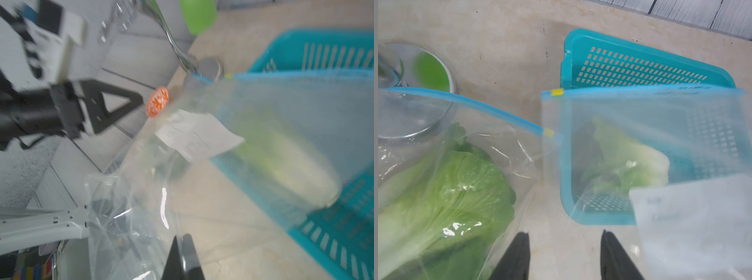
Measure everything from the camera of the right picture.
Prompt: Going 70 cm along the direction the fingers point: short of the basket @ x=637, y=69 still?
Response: No

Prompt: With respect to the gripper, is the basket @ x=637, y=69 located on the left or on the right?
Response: Right

